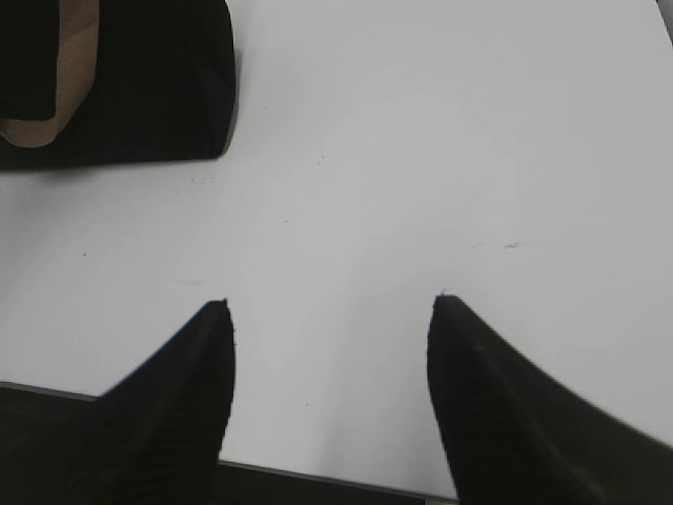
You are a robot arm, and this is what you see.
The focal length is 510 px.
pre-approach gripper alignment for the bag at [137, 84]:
14 cm to the left, 1 cm up
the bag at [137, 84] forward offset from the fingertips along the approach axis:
31 cm
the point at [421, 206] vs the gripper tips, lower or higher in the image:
higher
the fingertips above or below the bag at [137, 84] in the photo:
below
